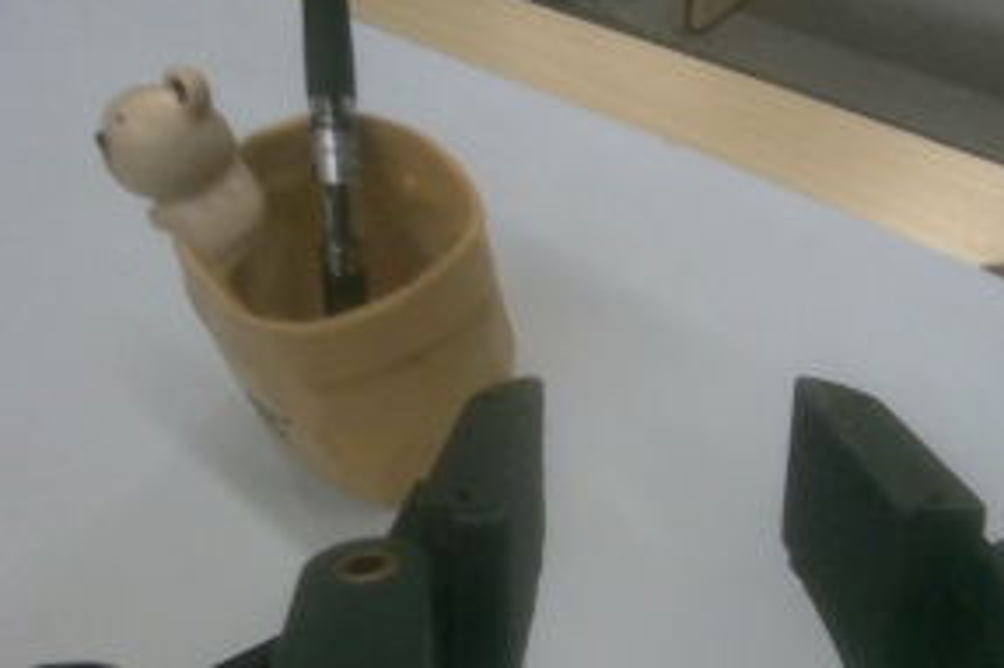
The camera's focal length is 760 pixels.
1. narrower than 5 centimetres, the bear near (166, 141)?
yes
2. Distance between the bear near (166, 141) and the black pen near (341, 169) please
about 4.4 centimetres
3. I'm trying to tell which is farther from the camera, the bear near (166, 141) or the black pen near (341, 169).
the black pen
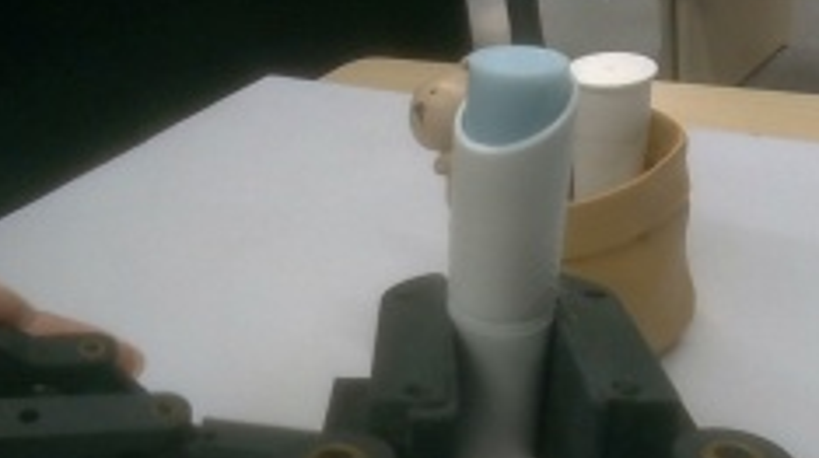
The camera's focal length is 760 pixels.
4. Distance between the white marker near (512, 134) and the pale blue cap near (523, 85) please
about 0.5 centimetres
